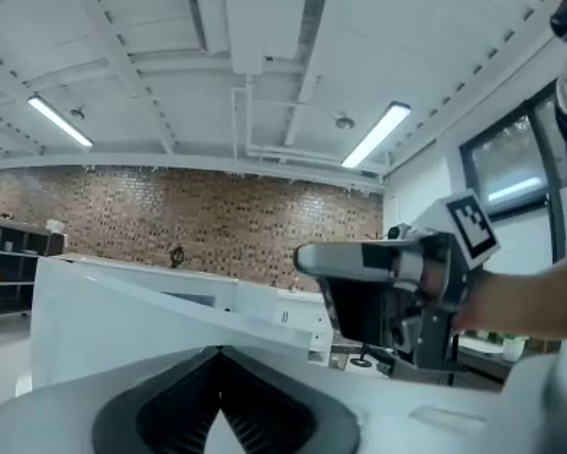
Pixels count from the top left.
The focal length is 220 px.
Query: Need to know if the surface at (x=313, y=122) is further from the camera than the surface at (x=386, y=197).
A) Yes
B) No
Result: B)
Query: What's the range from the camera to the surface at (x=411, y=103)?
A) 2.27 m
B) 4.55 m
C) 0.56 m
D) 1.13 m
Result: A)
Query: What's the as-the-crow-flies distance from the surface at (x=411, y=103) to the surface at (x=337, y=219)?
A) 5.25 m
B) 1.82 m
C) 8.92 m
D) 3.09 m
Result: B)
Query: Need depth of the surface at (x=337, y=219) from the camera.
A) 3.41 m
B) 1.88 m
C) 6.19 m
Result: A)
